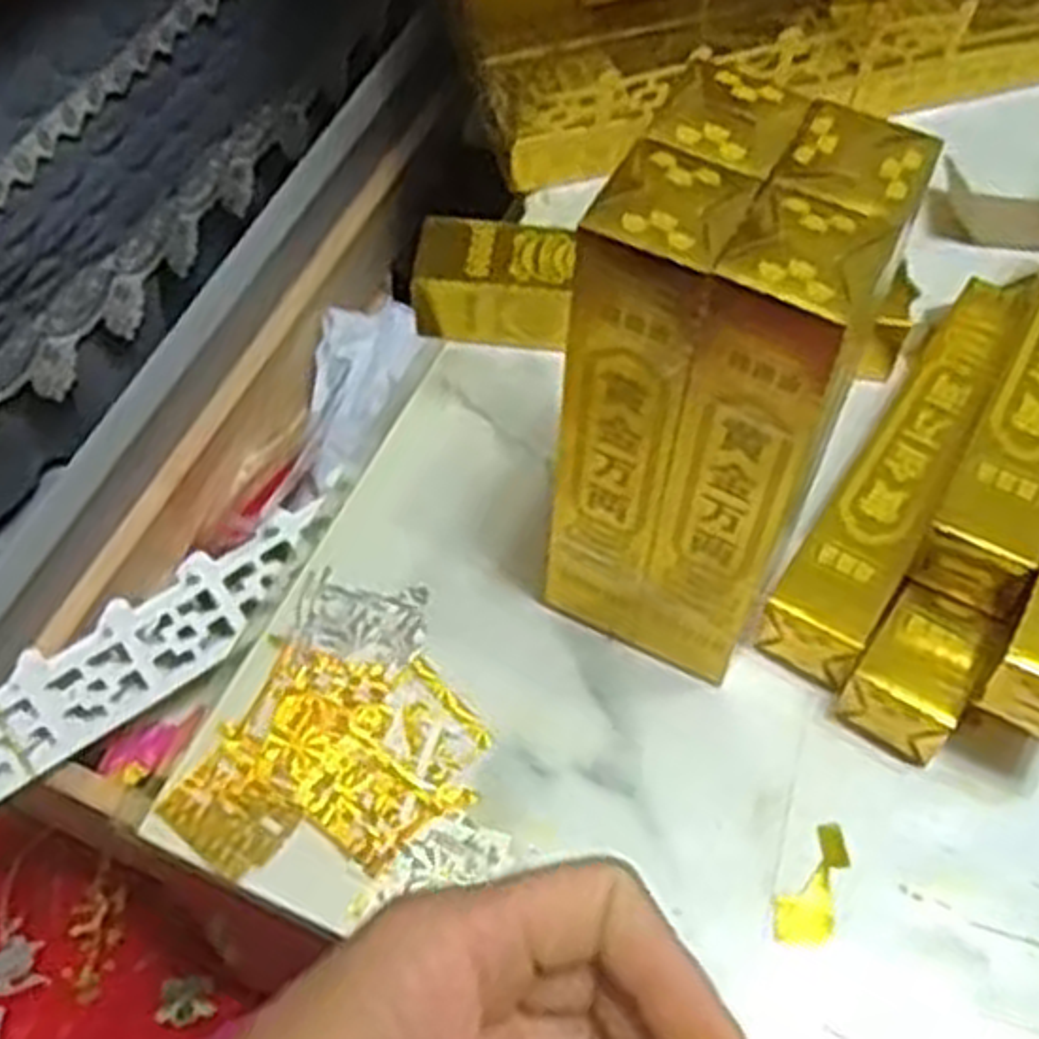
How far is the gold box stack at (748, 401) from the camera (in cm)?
50.3
